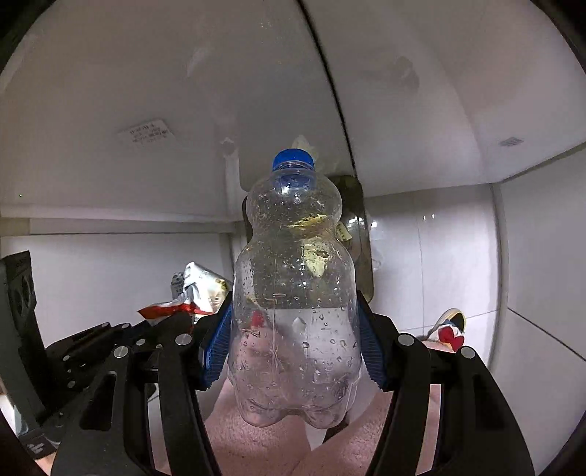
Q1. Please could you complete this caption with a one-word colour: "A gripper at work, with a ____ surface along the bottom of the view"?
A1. Pink

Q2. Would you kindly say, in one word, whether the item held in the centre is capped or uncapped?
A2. Capped

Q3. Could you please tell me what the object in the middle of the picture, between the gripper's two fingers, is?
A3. A clear plastic bottle

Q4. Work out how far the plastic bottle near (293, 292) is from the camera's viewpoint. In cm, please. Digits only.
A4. 8.8

